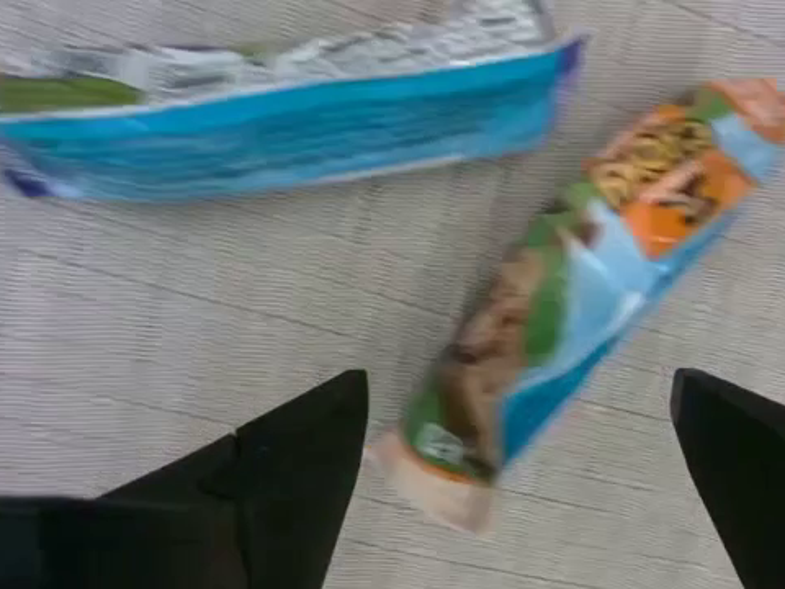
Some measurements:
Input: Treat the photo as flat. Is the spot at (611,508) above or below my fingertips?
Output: Below.
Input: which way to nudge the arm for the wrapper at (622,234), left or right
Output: Right.
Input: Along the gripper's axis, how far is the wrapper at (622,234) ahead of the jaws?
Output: Approximately 47 millimetres.
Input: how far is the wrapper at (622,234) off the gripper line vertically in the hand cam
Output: 22 millimetres up.
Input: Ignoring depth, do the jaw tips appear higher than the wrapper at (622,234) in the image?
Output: No.
